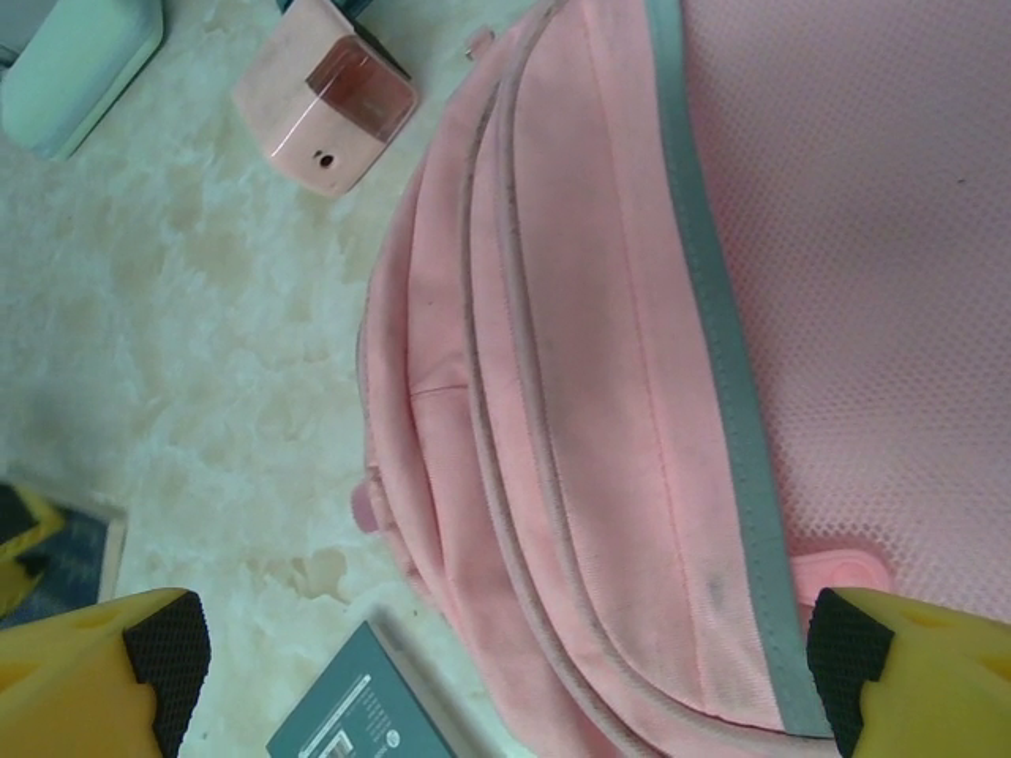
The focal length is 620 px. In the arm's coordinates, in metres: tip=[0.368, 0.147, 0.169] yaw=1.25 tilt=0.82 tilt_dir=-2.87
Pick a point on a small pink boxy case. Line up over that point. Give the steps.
Small pink boxy case: pixel (321, 101)
Where the gripper would land: (671, 572)
Error right in the picture ≈ -0.160 m
Error up in the picture ≈ 0.210 m
Picture right, in the arm's axes = (cos(yaw), sin(yaw)) = (cos(1.25), sin(1.25)) = (0.315, 0.949)
Picture up, in the arm's axes = (-sin(yaw), cos(yaw)) = (-0.949, 0.315)
Move = error right × picture right + error up × picture up = -0.160 × (0.315, 0.949) + 0.210 × (-0.949, 0.315) = (-0.250, -0.086) m
New position = tip + move = (0.368, 0.147) + (-0.250, -0.086) = (0.118, 0.061) m
Distance to move = √((-0.250)² + (-0.086)²) = 0.264 m
Already lined up (within 0.02 m)? 0.264 ≥ 0.02, so no
